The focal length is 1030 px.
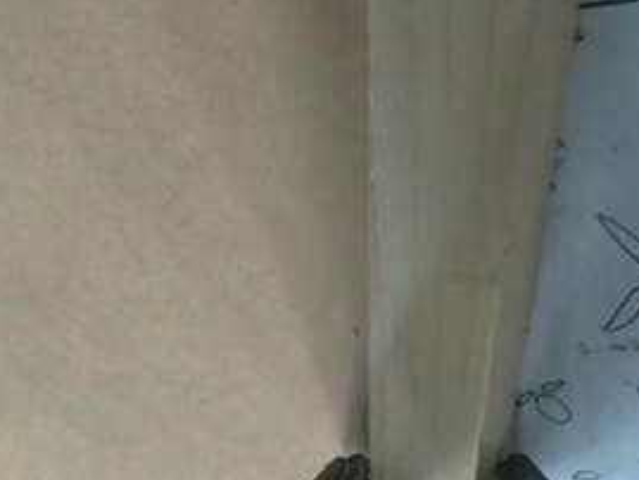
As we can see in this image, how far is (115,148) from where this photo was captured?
13.6cm

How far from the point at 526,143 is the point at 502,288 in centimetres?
1.9

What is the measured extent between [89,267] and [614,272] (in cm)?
7.8

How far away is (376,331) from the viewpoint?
12.7 cm

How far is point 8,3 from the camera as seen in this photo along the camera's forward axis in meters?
0.128

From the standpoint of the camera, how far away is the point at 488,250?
0.111 metres

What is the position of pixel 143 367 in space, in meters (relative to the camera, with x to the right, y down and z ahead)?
(-0.027, 0.020, 0.166)

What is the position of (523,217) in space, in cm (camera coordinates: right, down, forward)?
(2.2, -0.2, 11.1)

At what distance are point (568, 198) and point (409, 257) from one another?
0.019 meters

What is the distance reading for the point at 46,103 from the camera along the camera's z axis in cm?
13.6

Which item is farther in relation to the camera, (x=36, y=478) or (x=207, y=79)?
(x=36, y=478)

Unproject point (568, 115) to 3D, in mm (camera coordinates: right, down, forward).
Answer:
(26, -13, 107)

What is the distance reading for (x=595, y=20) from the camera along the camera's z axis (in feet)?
0.325

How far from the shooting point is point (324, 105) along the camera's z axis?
0.115 meters

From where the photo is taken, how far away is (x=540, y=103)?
0.336 feet

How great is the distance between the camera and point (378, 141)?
0.109 metres

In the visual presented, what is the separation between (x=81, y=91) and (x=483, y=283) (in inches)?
2.17

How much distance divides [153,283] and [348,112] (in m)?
0.049

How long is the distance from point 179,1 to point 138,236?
0.131 feet

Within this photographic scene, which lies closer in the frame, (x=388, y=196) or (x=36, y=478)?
(x=388, y=196)
